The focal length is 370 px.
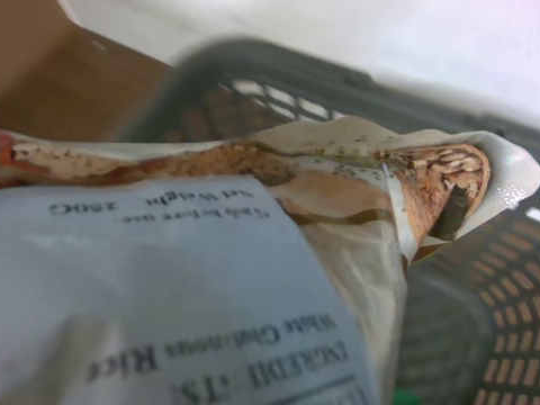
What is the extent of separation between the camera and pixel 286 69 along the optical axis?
33.9 cm

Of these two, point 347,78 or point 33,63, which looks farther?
point 33,63

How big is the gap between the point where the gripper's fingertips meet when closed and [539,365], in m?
0.362

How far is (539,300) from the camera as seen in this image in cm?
36.7

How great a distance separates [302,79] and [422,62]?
0.545 ft

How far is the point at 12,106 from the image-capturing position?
29.45 inches

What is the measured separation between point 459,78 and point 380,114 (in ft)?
0.486

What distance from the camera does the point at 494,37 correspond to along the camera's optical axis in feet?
1.141

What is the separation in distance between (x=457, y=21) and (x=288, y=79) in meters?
0.172

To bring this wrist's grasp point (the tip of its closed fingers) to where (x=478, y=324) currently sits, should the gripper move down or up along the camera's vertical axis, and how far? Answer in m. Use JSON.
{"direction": "down", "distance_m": 0.111}

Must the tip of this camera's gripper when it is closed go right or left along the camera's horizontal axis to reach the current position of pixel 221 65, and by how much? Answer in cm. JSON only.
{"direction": "left", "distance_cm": 4.3}

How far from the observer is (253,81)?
357mm

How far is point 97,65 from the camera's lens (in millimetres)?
778

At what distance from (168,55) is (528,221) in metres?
0.663

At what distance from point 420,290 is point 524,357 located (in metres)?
0.128

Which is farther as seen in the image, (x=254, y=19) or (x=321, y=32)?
(x=254, y=19)

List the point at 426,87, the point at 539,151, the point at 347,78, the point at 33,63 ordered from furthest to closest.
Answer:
the point at 33,63 > the point at 426,87 > the point at 347,78 > the point at 539,151

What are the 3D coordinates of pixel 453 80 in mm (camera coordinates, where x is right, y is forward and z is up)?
(202, 410, 134)

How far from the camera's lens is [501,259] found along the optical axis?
385 mm

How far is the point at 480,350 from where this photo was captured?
0.432 m

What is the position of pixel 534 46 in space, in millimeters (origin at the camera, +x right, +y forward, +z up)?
(237, 336, 139)

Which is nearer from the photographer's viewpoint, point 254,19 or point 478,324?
point 478,324

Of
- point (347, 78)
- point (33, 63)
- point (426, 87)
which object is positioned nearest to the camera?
point (347, 78)

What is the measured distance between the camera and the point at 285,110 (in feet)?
1.187

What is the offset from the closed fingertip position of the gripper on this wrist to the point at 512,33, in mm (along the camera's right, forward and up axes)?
(222, 241, 186)

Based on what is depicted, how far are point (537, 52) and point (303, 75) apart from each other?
0.211 metres

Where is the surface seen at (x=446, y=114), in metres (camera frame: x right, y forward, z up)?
(0.143, 0.304, 0.072)
